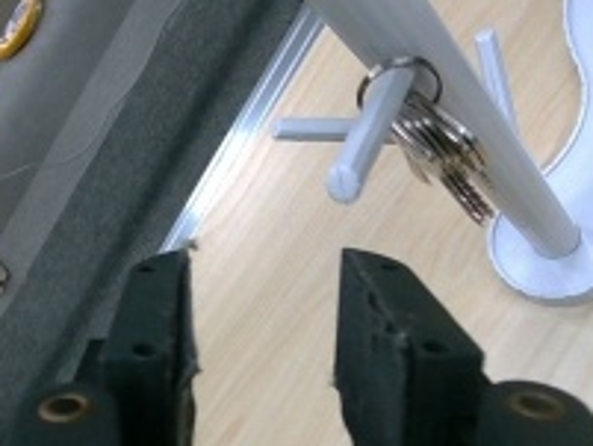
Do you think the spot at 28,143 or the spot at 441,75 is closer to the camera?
The spot at 441,75.
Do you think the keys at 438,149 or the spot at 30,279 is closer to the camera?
The keys at 438,149.
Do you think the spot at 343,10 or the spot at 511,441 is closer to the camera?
The spot at 511,441.
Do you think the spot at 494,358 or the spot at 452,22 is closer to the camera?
The spot at 494,358.
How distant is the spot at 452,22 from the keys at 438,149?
236 millimetres.
